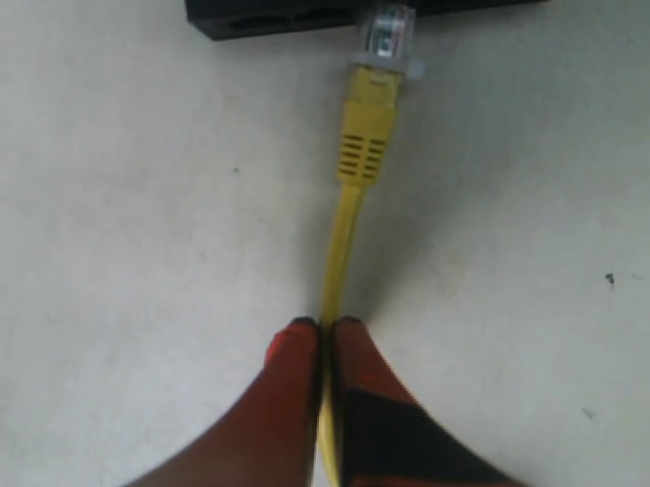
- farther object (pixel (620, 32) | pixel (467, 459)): pixel (620, 32)
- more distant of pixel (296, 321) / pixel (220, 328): pixel (220, 328)
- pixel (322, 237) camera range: 13.1 cm
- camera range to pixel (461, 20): 12.3 cm
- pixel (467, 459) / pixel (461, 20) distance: 9.9 cm
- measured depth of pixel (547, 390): 14.0 cm
